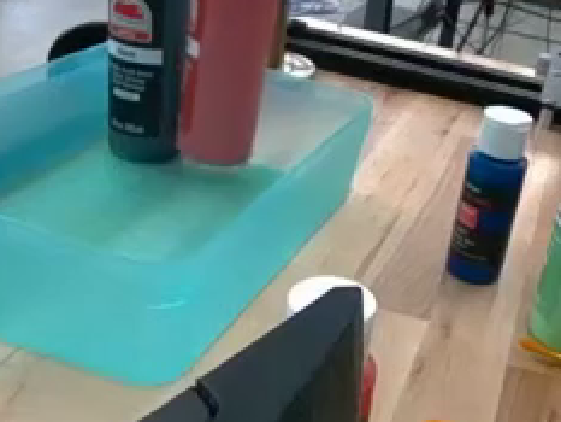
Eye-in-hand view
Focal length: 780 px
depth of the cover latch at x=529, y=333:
no cover latch in this image
which farther pixel x=13, y=247 vs the dark bottle at x=145, y=25:
the dark bottle at x=145, y=25
